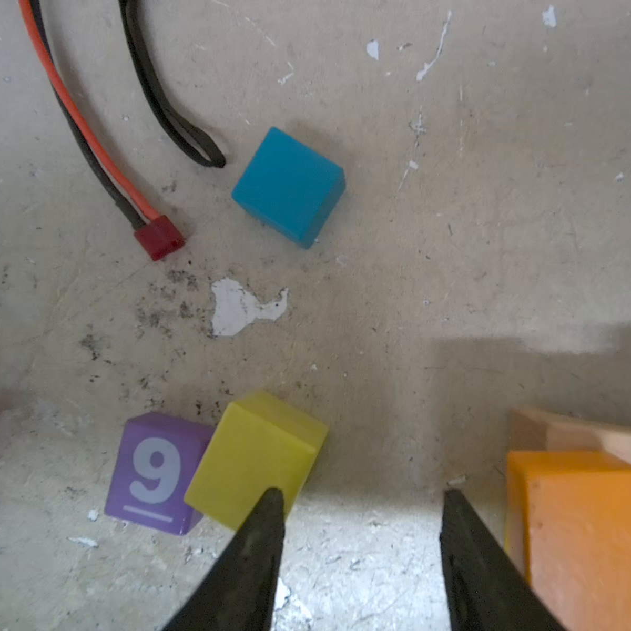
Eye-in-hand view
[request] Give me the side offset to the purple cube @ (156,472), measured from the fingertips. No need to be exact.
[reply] Left: 7 cm
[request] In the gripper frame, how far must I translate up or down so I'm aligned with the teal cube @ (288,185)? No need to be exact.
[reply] Up: 7 cm
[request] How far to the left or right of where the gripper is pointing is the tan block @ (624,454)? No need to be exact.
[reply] Right: 8 cm
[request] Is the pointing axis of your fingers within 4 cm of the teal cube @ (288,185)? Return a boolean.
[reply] False
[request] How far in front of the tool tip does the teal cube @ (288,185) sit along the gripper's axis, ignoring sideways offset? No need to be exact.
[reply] 7 cm
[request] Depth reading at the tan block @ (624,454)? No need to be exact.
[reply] 10 cm
